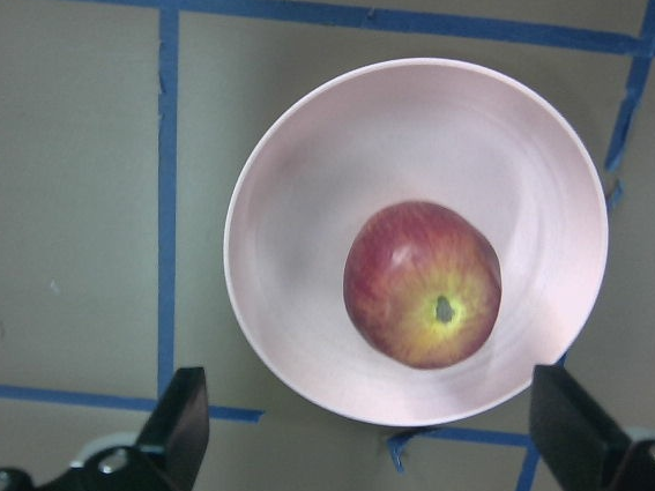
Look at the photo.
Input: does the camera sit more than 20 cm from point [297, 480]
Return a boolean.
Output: true
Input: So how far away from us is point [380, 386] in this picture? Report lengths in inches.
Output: 12.3 in or so.
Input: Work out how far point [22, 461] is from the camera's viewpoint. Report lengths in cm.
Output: It's roughly 36.1 cm from the lens.
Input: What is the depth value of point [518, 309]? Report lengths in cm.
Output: Roughly 30.2 cm.
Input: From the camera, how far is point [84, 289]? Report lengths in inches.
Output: Close to 12.5 in.
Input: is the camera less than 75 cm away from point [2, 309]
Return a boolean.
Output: true
